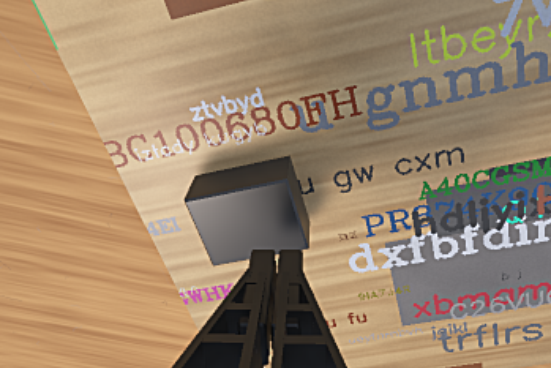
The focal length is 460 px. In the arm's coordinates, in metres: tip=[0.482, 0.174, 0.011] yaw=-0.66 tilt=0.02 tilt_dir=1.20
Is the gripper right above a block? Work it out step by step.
Block: pixel (248, 210)
Where the gripper would land: (282, 234)
Gap right in the image ~ -0.010 m
Gap up in the image ~ 0.008 m
Image right, in the arm's axes = (cos(yaw), sin(yaw)) = (cos(-0.66), sin(-0.66)) = (0.790, -0.613)
Image up, in the arm's axes = (-sin(yaw), cos(yaw)) = (0.613, 0.790)
Move = gap right * image right + gap up * image up = -0.010 * (0.790, -0.613) + 0.008 * (0.613, 0.790) = (-0.003, 0.012) m
Goal = tip + move = (0.482, 0.174) + (-0.003, 0.012) = (0.479, 0.186) m
Distance to move = sqrt((-0.003)**2 + 0.012**2) = 0.012 m
Lined up (within 0.02 m)? 0.012 < 0.02, so yes
